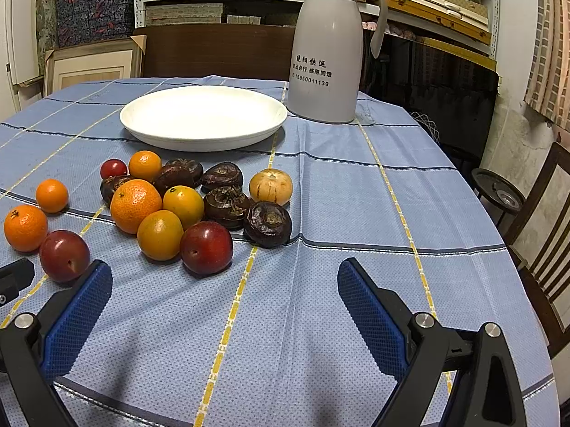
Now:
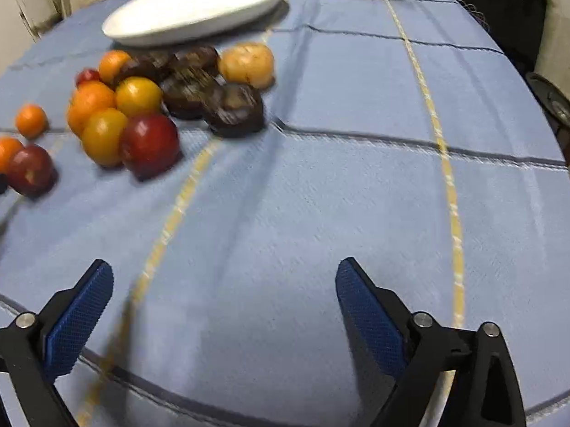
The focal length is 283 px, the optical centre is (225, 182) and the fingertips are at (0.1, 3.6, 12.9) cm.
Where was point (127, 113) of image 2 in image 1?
[180, 217]
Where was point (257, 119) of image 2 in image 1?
[287, 234]
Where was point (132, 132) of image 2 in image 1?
[199, 238]
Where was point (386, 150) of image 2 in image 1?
[377, 255]
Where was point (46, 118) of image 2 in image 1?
[67, 195]
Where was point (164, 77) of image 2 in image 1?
[197, 185]
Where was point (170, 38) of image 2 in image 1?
[195, 147]
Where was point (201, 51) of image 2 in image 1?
[227, 168]
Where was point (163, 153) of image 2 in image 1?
[224, 258]
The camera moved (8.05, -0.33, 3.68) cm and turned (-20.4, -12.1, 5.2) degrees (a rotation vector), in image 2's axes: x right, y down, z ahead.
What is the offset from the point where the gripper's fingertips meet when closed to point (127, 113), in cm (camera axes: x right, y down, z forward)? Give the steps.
In image 1: (180, 217)
Lens distortion: small
With the camera's turn undone = (180, 217) rotated by (20.4, 12.1, -5.2) degrees = (239, 116)
Shift in x = 239 - 127 = 112 px
Pixels from centre = 239 - 225 = 14 px
Depth = (focal length * move right - pixels from centre * move ahead) / shift = (283 * 8.05 - 14 * 3.68) / 112 = (2278.15 - 51.52) / 112 = 2226.63 / 112 = 19.9 cm
Right of the camera: about -7.4 cm
Down from the camera: about -5.2 cm
From the fingertips = (right, down, depth) - fingertips = (-7.4, -5.2, 19.9) - (0.1, 3.6, 12.9) = (-7.5, -8.8, 7.0) cm
Would the fingertips close on that exact spot? no
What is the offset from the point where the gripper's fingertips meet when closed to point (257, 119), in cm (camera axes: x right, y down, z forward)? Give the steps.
In image 1: (287, 234)
Lens distortion: small
With the camera's turn undone = (287, 234) rotated by (20.4, 12.1, -5.2) degrees = (355, 123)
Shift in x = 355 - 257 = 98 px
Pixels from centre = 355 - 225 = 130 px
Depth = (focal length * move right - pixels from centre * move ahead) / shift = (283 * 8.05 - 130 * 3.68) / 98 = (2278.15 - 478.4) / 98 = 1799.75 / 98 = 18.4 cm
Right of the camera = (x - centre x) * depth / focal length = (257 - 225) * 18.4 / 283 = 2.1 cm
Down from the camera = (y - centre y) * depth / focal length = (119 - 182) * 18.4 / 283 = -4.1 cm
From the fingertips = (right, down, depth) - fingertips = (2.1, -4.1, 18.4) - (0.1, 3.6, 12.9) = (2.0, -7.7, 5.5) cm
Would the fingertips close on that exact spot? no
